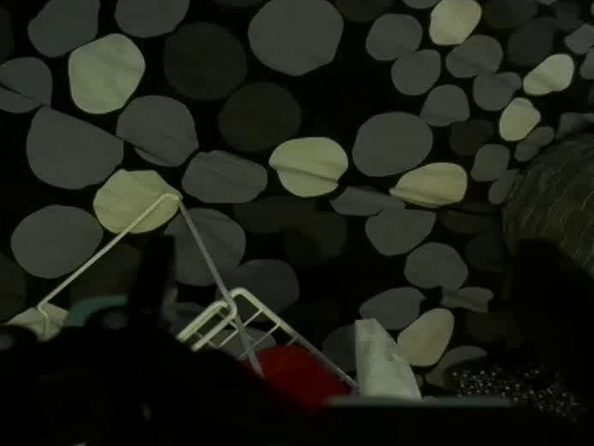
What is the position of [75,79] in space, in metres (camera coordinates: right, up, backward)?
(-0.221, 0.144, -0.599)

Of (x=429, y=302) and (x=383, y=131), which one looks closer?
(x=383, y=131)

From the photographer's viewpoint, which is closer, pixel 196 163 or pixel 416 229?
pixel 196 163

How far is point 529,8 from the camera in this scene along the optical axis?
0.669 m

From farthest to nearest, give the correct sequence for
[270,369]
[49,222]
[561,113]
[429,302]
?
[429,302] > [561,113] > [49,222] > [270,369]

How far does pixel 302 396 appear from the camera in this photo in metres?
0.538

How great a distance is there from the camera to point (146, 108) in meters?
0.603

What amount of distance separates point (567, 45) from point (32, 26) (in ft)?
1.870

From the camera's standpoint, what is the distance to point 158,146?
2.035 ft

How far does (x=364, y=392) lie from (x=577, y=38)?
459 millimetres

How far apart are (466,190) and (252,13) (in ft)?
1.128

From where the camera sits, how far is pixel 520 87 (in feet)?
2.354

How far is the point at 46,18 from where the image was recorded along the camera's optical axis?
61.2cm

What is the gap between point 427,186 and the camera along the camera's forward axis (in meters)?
0.752

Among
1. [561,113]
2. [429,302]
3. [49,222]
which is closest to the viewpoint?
[49,222]

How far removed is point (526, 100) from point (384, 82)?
0.174 m

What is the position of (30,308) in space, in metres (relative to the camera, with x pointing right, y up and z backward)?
(-0.298, -0.095, -0.674)

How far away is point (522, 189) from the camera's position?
78.7 centimetres

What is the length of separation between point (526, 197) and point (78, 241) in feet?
1.713

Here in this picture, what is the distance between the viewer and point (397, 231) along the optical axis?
0.772 m

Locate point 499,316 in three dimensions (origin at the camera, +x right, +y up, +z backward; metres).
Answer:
(0.272, -0.126, -0.900)

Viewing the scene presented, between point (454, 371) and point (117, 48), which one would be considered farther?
point (454, 371)

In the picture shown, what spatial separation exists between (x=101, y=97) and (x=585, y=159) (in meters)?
0.528
